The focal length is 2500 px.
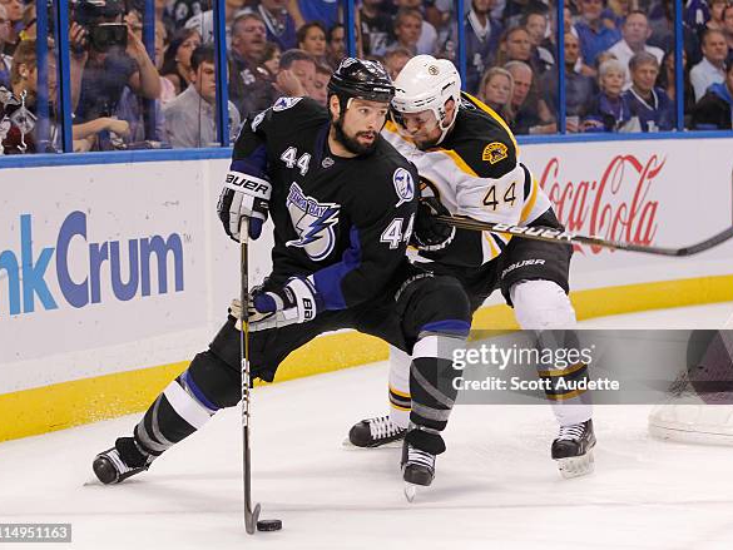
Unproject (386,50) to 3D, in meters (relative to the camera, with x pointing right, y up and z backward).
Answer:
(0.09, 0.99, -11.03)

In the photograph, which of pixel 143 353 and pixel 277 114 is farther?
pixel 143 353

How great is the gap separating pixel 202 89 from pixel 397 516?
153 inches

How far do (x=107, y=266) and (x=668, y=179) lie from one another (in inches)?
207

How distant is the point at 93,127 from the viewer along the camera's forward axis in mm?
8579

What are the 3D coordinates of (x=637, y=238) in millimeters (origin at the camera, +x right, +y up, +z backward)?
(1363, 183, -12588)

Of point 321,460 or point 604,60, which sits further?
point 604,60

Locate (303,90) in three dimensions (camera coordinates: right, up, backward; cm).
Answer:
(-26, 76, -1026)

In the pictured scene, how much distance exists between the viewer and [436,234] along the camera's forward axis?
688 cm

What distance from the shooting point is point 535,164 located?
11.6 metres

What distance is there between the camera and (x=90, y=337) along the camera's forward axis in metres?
8.21

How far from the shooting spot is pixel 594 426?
790 cm

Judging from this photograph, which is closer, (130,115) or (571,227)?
(130,115)

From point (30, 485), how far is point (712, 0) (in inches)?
313

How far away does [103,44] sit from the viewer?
28.4ft

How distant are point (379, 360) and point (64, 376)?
2678 millimetres

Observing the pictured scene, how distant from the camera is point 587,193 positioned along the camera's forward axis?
39.7ft

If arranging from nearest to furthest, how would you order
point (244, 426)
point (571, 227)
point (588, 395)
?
point (244, 426) → point (588, 395) → point (571, 227)

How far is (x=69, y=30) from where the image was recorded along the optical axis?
8.36m

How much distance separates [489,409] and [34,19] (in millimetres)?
2008

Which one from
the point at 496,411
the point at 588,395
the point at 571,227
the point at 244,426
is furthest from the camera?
the point at 571,227

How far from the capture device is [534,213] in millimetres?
7076

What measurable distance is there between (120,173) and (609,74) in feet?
16.6
